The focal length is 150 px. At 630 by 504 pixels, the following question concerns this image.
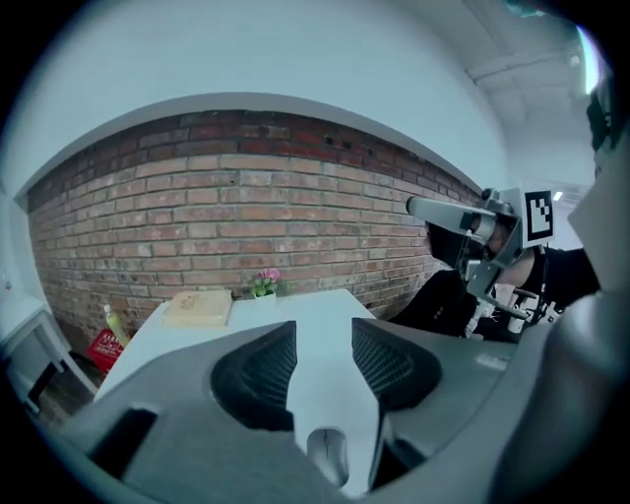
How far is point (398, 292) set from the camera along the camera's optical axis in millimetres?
835

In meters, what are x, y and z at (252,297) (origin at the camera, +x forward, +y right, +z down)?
(0.556, -0.264, 0.191)

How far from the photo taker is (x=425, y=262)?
864mm

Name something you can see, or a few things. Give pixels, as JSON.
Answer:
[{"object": "mouse", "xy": [328, 454]}]

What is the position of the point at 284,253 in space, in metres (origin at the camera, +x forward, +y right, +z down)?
(0.555, -0.125, 0.011)

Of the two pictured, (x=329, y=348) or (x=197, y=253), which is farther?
(x=197, y=253)

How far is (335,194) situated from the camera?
560 millimetres

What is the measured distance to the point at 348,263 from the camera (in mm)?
658

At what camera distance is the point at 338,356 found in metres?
0.331

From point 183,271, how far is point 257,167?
466 millimetres

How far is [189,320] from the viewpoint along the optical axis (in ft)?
1.158

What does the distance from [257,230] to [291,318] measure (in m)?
0.326

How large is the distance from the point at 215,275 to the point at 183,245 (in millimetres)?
158

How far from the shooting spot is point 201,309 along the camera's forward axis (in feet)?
1.283

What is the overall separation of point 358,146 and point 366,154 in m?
0.049

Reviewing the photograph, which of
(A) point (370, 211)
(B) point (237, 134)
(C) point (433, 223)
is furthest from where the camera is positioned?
(A) point (370, 211)

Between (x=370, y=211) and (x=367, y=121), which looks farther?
(x=370, y=211)

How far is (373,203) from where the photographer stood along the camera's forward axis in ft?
2.050
